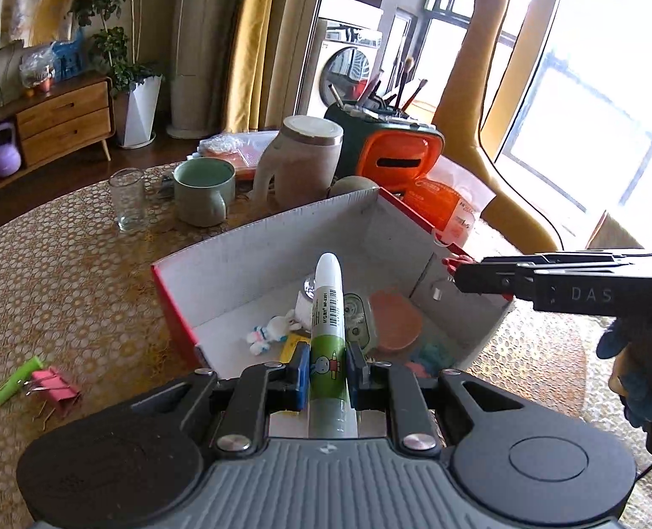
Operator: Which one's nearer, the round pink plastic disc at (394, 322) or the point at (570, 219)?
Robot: The round pink plastic disc at (394, 322)
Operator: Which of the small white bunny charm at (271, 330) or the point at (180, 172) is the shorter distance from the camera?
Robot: The small white bunny charm at (271, 330)
